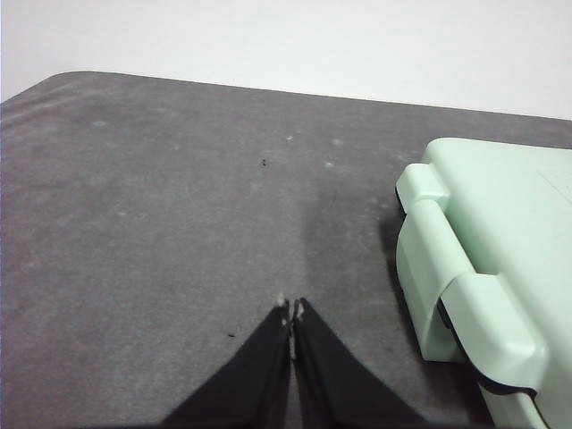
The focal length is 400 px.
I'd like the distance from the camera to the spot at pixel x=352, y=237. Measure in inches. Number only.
13.9
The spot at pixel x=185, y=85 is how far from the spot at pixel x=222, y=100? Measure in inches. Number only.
3.5
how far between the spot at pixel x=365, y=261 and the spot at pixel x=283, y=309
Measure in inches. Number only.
8.8
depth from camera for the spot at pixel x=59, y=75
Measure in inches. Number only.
24.9
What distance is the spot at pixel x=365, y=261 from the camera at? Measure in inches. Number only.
12.9
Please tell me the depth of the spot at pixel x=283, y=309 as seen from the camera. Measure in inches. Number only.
4.5
